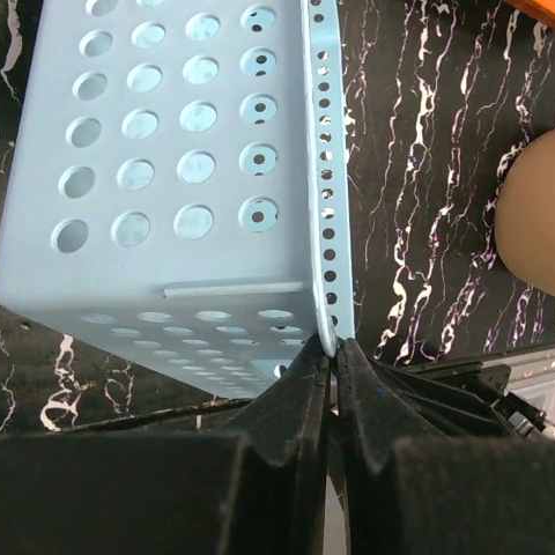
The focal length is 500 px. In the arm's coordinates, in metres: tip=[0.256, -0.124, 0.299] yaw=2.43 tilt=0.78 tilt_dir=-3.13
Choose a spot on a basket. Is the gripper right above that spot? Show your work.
Basket: at (174, 253)
Where the gripper would land: (103, 185)
Gap right in the picture ~ -0.039 m, ignoring height (the point only appears right of the landing spot because of the viewpoint)
Gap up in the picture ~ 0.031 m, ignoring height (the point only appears below the landing spot because of the viewpoint)
Picture right, in the arm's axes = (cos(yaw), sin(yaw)) = (cos(2.43), sin(2.43)) = (-0.757, 0.653)
Picture up, in the arm's axes = (-sin(yaw), cos(yaw)) = (-0.653, -0.757)
Move = gap right * picture right + gap up * picture up = -0.039 * (-0.757, 0.653) + 0.031 * (-0.653, -0.757) = (0.009, -0.049) m
New position = tip + move = (0.256, -0.124) + (0.009, -0.049) = (0.265, -0.173) m
Length of the move = sqrt(0.009**2 + (-0.049)**2) = 0.050 m
Lined up (within 0.02 m)? 0.050 >= 0.02, so no
